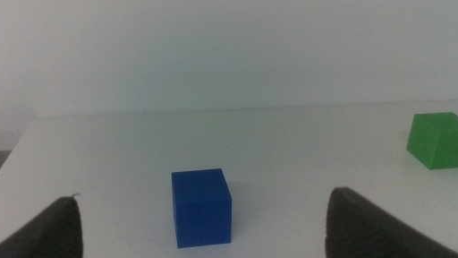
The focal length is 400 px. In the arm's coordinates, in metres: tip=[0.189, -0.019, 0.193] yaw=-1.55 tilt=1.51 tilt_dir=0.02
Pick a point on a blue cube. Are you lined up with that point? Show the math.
Blue cube: at (199, 206)
Where the gripper would land, going straight down: below the image
Offset right in the image: about 0.005 m
Offset up in the image: about 0.191 m
Image right, in the arm's axes = (cos(yaw), sin(yaw)) = (cos(-1.55), sin(-1.55)) = (0.021, -1.000)
Image up, in the arm's axes = (-sin(yaw), cos(yaw)) = (1.000, 0.021)
Move = offset right * image right + offset up * image up = 0.005 * (0.021, -1.000) + 0.191 * (1.000, 0.021) = (0.191, -0.001) m
New position = tip + move = (0.189, -0.019) + (0.191, -0.001) = (0.380, -0.020) m
Length of the move = sqrt(0.191^2 + (-0.001)^2) = 0.191 m
Lined up (within 0.02 m)? 0.191 >= 0.02, so no
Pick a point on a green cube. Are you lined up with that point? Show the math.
Green cube: at (440, 140)
Where the gripper would land, going straight down: below the image
Offset right in the image: about 0.280 m
Offset up in the image: about 0.303 m
Image right, in the arm's axes = (cos(yaw), sin(yaw)) = (cos(-1.55), sin(-1.55)) = (0.021, -1.000)
Image up, in the arm's axes = (-sin(yaw), cos(yaw)) = (1.000, 0.021)
Move = offset right * image right + offset up * image up = 0.280 * (0.021, -1.000) + 0.303 * (1.000, 0.021) = (0.309, -0.274) m
New position = tip + move = (0.189, -0.019) + (0.309, -0.274) = (0.498, -0.293) m
Length of the move = sqrt(0.309^2 + (-0.274)^2) = 0.413 m
Lined up (within 0.02 m)? 0.413 >= 0.02, so no
